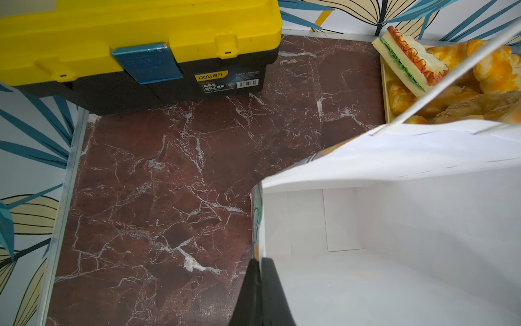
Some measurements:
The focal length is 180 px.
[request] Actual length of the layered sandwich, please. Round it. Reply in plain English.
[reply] Along its longest axis, the layered sandwich measures 0.14 metres.
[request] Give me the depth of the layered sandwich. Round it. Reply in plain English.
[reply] The layered sandwich lies at roughly 0.34 metres from the camera.
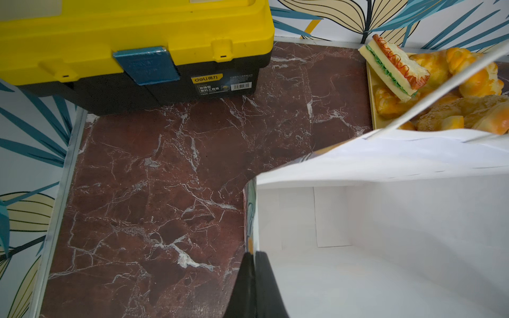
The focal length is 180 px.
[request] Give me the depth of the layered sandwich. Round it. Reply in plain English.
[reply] The layered sandwich lies at roughly 0.35 metres from the camera.
